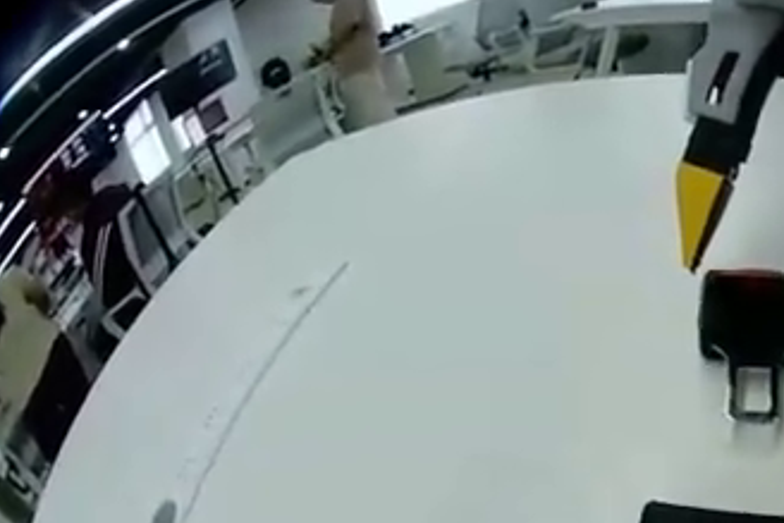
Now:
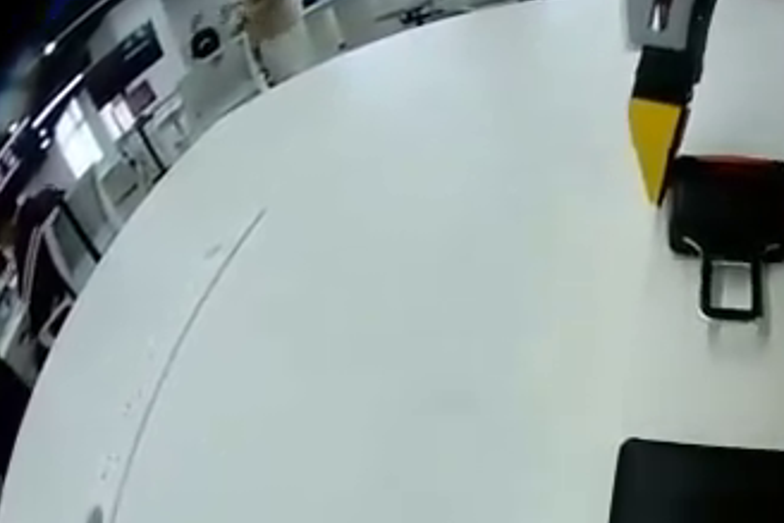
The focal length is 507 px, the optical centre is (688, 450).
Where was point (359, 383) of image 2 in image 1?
[436, 427]
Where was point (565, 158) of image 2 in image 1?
[623, 245]
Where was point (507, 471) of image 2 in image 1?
[560, 514]
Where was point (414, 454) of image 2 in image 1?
[482, 492]
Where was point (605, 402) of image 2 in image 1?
[636, 472]
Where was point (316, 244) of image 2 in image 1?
[397, 297]
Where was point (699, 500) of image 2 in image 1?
out of view
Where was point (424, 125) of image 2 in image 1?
[497, 196]
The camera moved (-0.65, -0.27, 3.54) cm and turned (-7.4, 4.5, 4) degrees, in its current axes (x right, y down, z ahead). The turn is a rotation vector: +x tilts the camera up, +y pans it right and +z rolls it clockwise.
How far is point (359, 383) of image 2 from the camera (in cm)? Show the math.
Same point in image 1: (436, 427)
Lens distortion: too large to triangulate
Depth ≈ 16.7 cm
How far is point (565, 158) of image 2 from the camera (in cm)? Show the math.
Same point in image 1: (623, 245)
Lens distortion: too large to triangulate
Depth ≈ 22.4 cm
